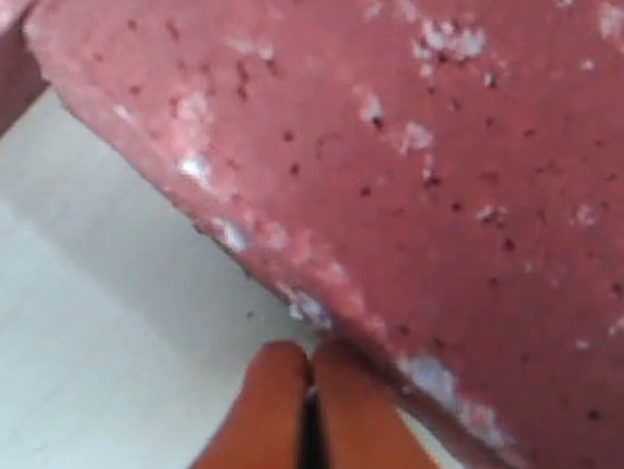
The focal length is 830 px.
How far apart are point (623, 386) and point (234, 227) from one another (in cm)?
5.0

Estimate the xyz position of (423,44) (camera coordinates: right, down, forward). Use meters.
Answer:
(0.013, -0.022, 0.097)

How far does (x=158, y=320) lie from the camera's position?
13.9 cm

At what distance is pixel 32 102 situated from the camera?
0.433 ft

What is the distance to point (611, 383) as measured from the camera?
3.95 inches

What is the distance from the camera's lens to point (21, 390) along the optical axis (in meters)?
0.13

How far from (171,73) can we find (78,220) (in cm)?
5.2

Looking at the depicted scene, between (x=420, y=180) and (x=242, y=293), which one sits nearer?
(x=420, y=180)

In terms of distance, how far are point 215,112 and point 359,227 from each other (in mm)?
21

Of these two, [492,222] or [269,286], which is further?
[269,286]

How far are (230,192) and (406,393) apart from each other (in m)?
0.04

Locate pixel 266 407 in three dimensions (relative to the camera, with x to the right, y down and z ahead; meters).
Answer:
(-0.005, 0.020, 0.096)

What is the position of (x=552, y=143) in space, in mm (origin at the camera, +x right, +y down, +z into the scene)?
(29, -11, 100)

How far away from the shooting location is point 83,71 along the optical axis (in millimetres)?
89

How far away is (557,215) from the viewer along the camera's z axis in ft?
0.33

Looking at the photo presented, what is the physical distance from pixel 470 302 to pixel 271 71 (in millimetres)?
35

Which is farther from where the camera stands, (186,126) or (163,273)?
(163,273)

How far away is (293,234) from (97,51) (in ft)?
0.10

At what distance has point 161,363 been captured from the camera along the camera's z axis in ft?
0.46

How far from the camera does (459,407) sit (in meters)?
0.10

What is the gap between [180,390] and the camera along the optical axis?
139mm
